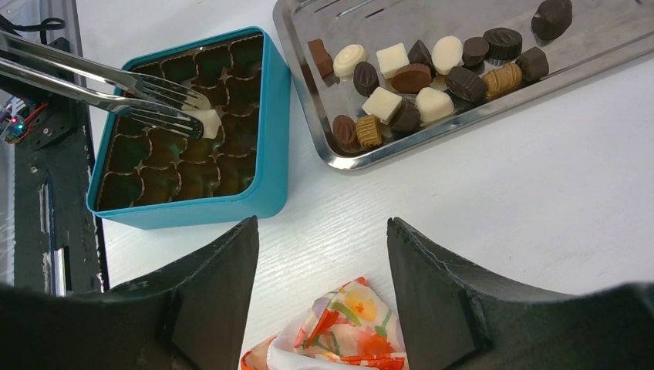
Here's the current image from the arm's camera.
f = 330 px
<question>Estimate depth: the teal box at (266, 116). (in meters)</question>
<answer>0.293 m</answer>
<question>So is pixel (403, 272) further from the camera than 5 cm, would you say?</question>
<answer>yep</answer>
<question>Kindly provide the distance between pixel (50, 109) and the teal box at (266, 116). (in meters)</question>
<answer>0.381 m</answer>
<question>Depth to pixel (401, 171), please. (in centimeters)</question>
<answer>29.8 cm</answer>
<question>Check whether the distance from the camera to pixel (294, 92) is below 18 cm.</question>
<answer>nope</answer>
